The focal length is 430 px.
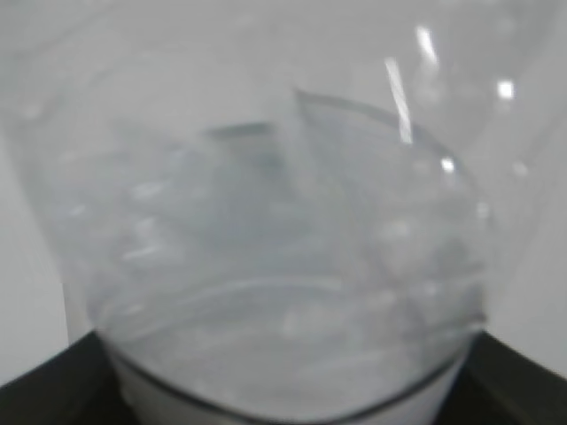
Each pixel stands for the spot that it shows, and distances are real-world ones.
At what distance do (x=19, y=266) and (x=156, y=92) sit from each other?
0.592ft

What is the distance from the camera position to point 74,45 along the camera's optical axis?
338mm

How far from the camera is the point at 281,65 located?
34.9 centimetres

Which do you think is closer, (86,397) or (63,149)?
(86,397)

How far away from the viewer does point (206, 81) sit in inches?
13.39

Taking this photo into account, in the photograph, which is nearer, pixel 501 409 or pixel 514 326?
pixel 501 409

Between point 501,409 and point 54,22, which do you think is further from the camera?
point 54,22

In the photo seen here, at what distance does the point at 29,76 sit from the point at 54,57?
23 mm

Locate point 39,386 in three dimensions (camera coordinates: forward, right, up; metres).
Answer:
(0.068, -0.038, -0.030)

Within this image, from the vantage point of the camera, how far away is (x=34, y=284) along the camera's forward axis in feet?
1.199

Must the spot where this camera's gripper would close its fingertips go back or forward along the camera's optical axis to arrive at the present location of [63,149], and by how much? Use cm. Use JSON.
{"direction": "forward", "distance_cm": 17.7}

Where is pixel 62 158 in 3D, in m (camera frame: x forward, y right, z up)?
(0.293, -0.149, 0.025)

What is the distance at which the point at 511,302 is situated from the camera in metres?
0.300

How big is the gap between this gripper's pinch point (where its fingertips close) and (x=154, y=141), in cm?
21.4

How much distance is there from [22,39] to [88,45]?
0.048 metres

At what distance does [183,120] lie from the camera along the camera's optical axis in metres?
0.322

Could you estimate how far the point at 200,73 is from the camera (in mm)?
341

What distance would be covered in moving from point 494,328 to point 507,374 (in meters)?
0.256

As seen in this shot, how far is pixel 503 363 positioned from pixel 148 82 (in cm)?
31.8

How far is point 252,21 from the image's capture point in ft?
1.160

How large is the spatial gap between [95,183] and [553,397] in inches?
10.58

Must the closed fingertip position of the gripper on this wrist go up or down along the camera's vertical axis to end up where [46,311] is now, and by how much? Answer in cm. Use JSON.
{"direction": "down", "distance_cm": 7.1}

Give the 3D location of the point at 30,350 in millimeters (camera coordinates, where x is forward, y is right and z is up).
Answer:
(334, -194, -118)

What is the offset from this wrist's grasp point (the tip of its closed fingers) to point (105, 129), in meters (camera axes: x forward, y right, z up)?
(0.189, -0.126, 0.072)

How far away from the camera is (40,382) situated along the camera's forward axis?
6.9 centimetres
